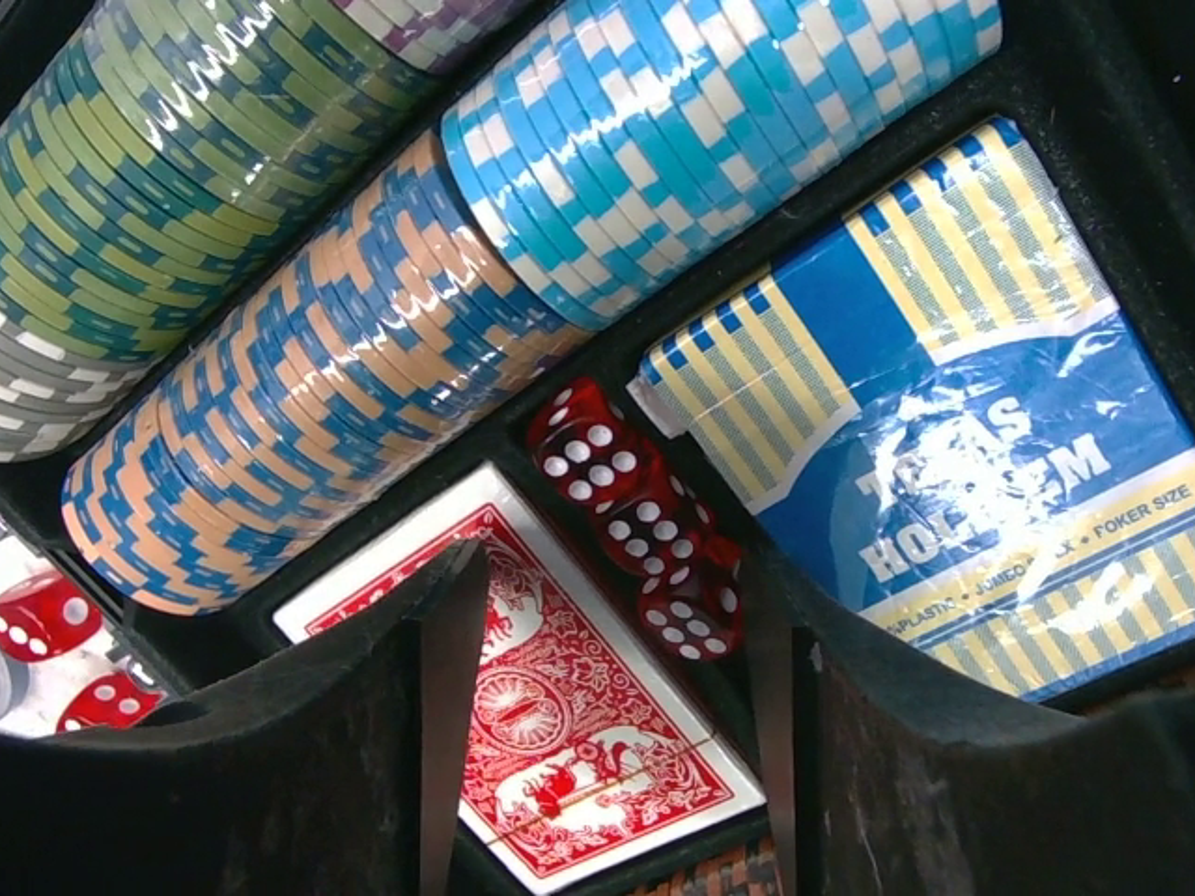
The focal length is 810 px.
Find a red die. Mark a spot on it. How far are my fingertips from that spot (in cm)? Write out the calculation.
Where the fingertips would meet: pixel (616, 555), depth ≈ 14.9 cm
Red die: pixel (43, 620), depth ≈ 19.5 cm
Forward = object depth − fingertip depth = 19.5 − 14.9 = 4.6 cm
Right of the fingertips ≈ -14.1 cm
Down from the fingertips ≈ 2.2 cm
Total distance = √(forward² + right² + down²) = √(4.6² + (-14.1)² + 2.2²) = 15.0 cm
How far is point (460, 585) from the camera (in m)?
0.121
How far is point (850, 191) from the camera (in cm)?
11.8
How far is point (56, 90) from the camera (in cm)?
11.2
